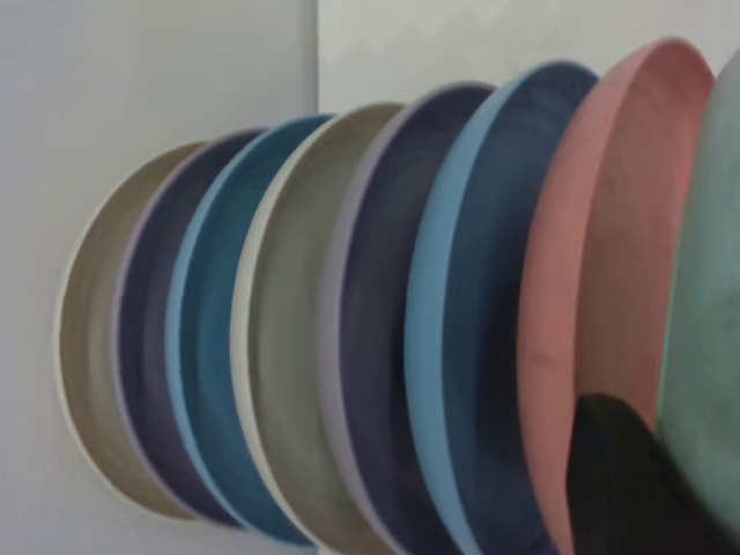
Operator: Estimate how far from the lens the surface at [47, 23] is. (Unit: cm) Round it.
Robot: 42
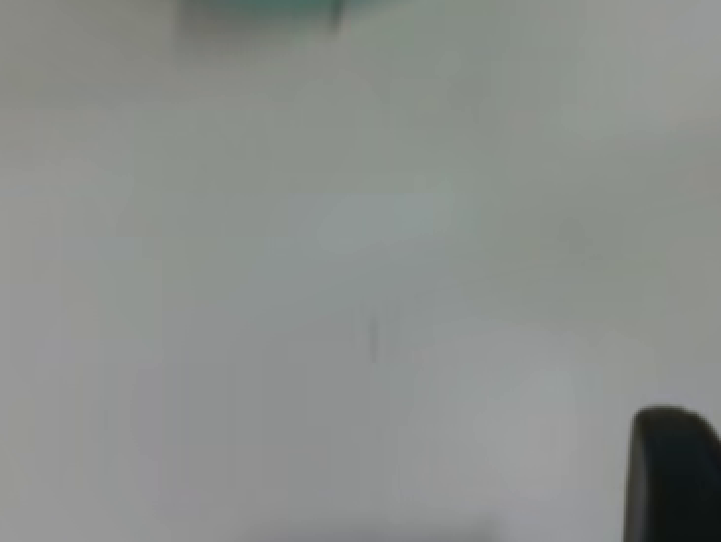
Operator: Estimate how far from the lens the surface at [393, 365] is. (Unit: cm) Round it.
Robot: 51
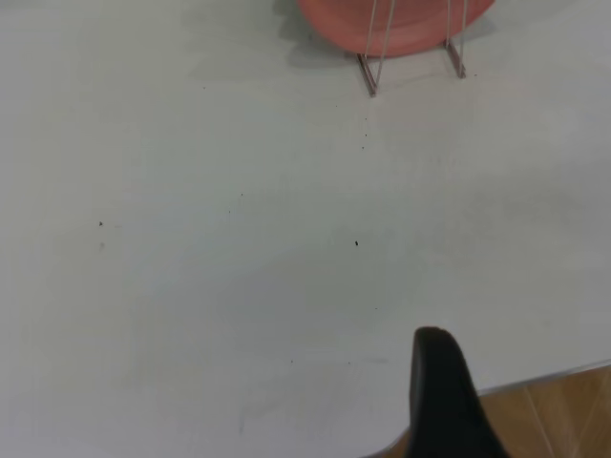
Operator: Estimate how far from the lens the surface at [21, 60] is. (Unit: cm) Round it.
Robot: 58
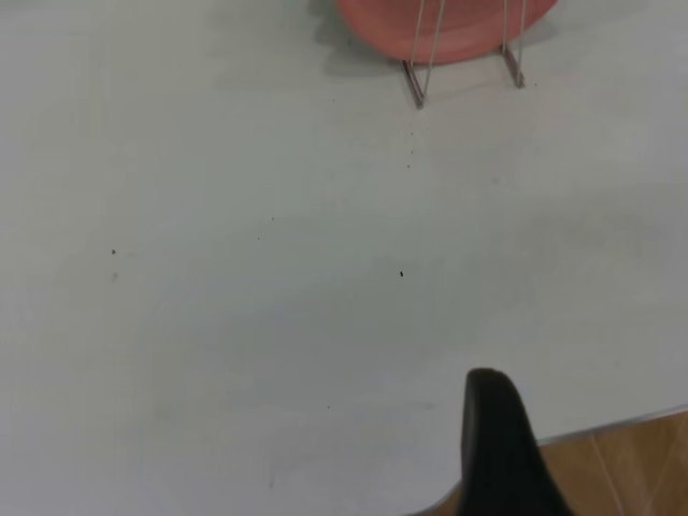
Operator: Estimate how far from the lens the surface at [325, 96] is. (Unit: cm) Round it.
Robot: 55
